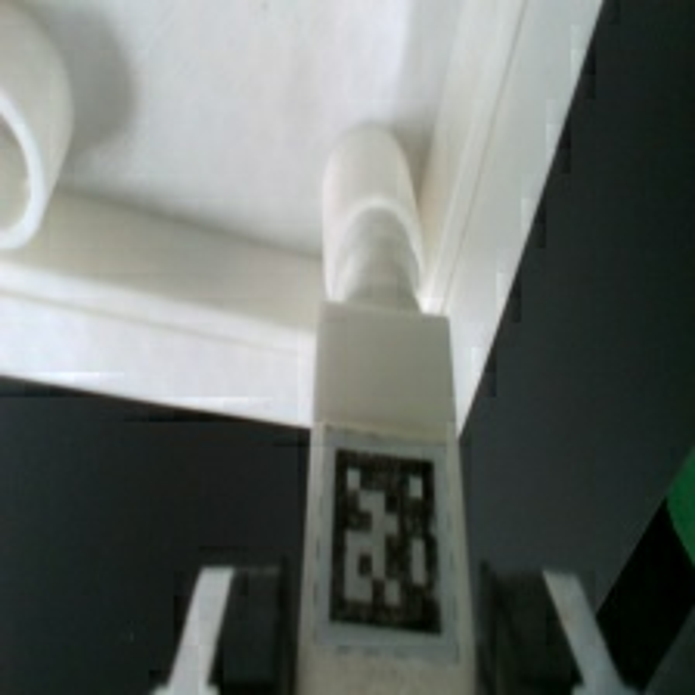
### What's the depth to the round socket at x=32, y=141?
About 13.2 cm from the camera.

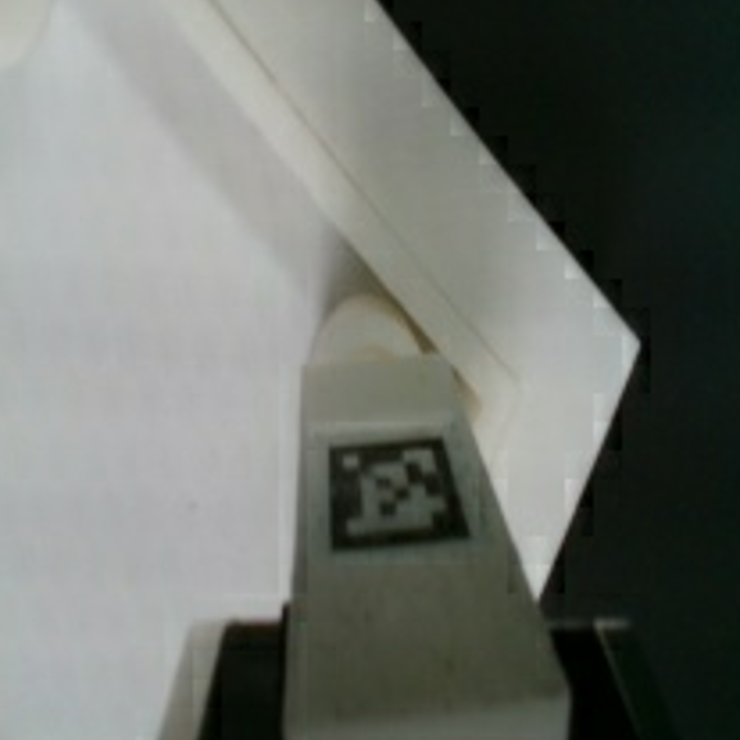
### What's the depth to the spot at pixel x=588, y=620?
About 16.6 cm from the camera.

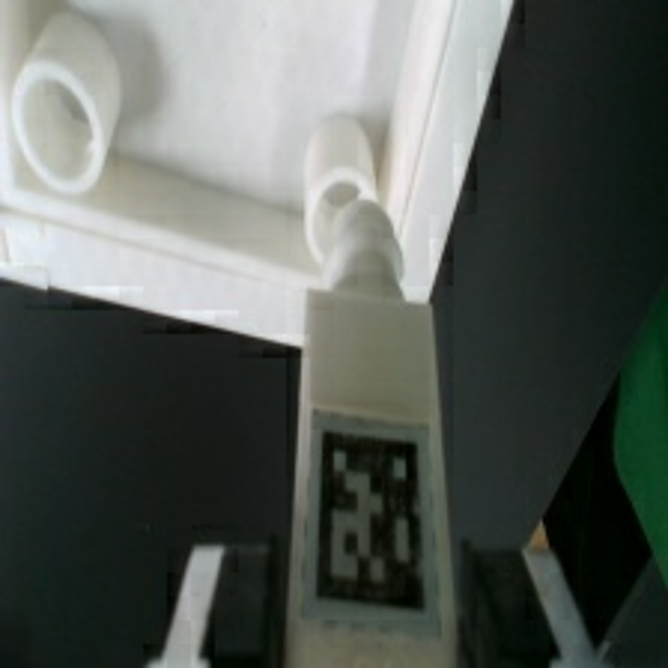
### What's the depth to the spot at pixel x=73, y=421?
About 28.1 cm from the camera.

